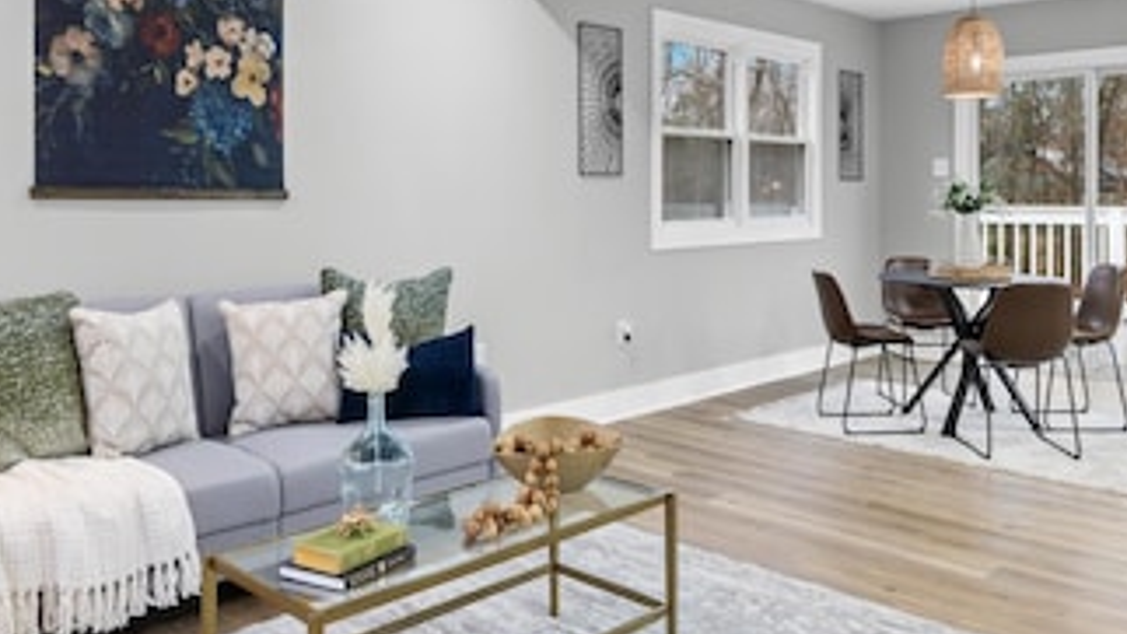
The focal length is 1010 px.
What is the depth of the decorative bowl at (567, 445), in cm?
268.8
